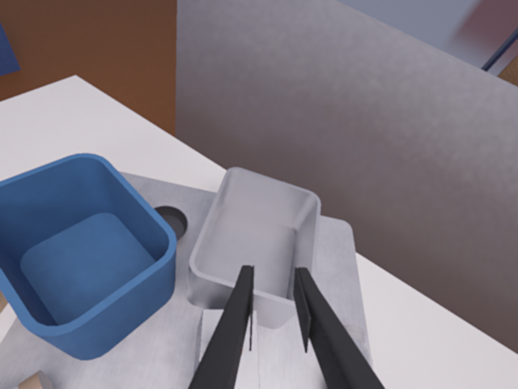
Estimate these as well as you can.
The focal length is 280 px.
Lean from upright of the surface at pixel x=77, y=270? about 90 deg
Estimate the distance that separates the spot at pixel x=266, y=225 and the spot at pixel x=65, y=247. about 246 millimeters
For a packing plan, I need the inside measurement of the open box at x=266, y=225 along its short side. about 114 millimeters
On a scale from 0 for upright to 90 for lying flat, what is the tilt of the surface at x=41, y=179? about 0 deg
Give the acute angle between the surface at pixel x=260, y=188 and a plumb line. about 0 deg
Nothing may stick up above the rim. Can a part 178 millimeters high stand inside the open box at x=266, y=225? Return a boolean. false
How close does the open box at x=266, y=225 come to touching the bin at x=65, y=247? about 13 millimeters
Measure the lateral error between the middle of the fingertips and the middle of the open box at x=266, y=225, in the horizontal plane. about 112 millimeters
